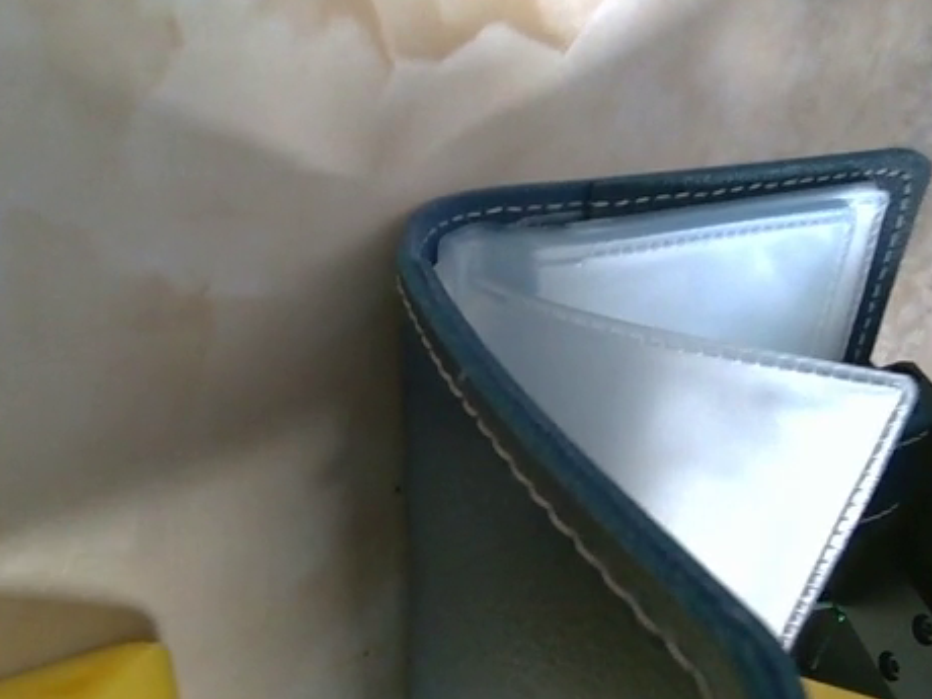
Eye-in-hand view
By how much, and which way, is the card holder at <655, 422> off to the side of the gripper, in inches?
1.2 in to the right, approximately.
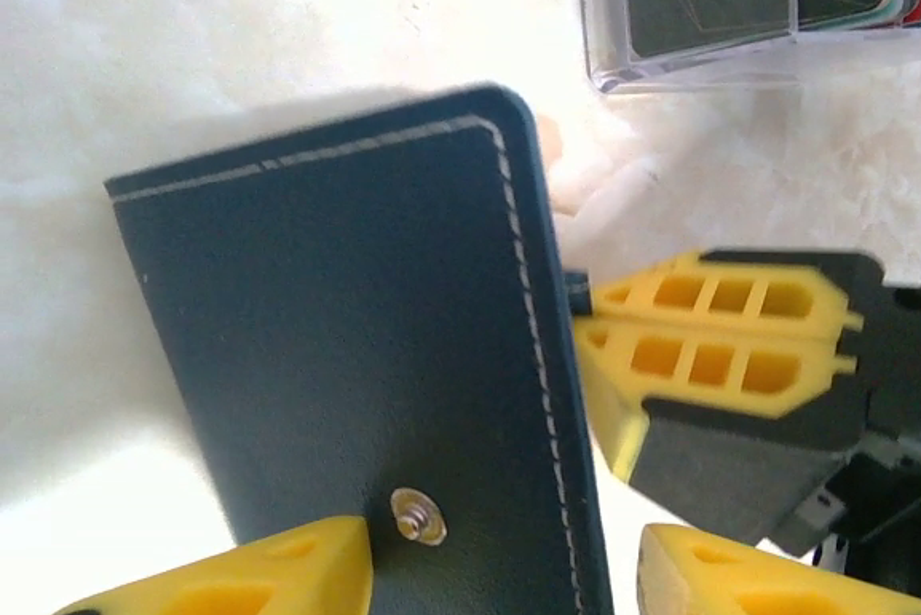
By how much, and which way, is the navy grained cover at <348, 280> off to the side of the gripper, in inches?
0.8 in to the left, approximately.
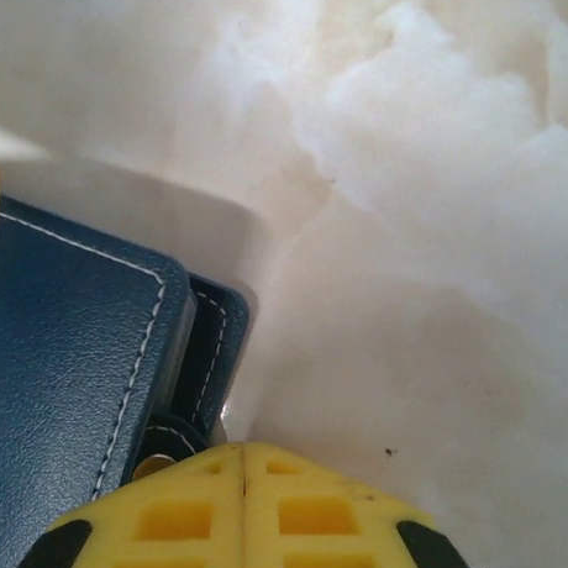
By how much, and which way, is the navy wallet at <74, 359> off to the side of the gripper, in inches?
1.1 in to the left, approximately.
